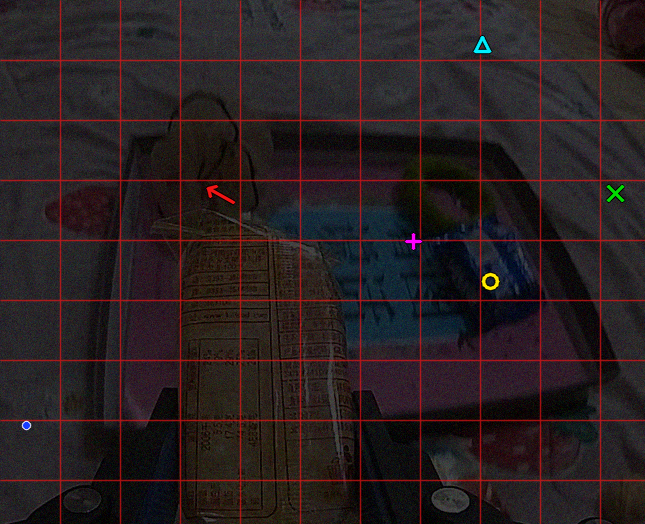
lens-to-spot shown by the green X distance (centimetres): 44.2
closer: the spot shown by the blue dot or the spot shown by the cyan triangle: spot shown by the blue dot
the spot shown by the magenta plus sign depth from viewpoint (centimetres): 36.0
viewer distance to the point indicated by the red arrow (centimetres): 32.4
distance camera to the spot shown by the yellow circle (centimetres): 31.1
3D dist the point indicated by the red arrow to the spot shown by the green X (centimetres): 38.5
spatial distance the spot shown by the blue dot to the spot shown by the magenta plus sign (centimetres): 27.7
